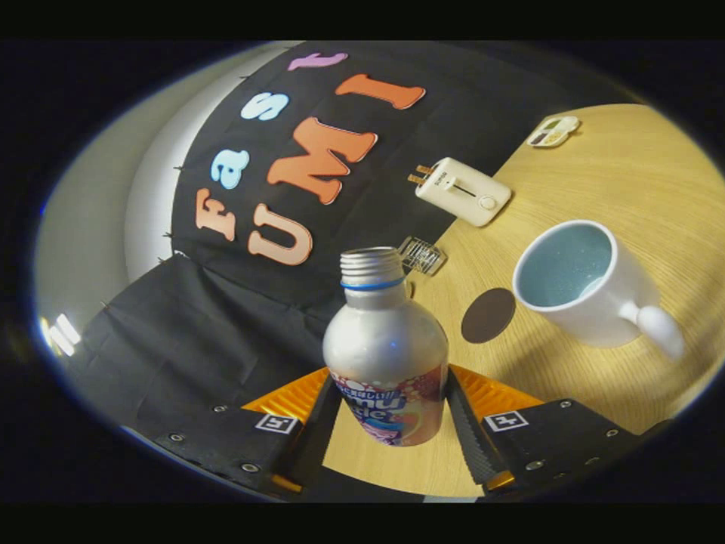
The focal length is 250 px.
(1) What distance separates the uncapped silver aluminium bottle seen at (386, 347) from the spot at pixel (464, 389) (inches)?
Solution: Approximately 1.9 in
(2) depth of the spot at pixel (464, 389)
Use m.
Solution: Approximately 0.099 m
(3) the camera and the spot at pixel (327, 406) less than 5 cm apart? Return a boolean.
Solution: False
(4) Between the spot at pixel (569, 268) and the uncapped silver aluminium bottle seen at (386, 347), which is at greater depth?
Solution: The spot at pixel (569, 268)
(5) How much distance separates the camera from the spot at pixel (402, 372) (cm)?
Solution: Approximately 9.8 cm
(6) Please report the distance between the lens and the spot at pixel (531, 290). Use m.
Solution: Approximately 0.128 m
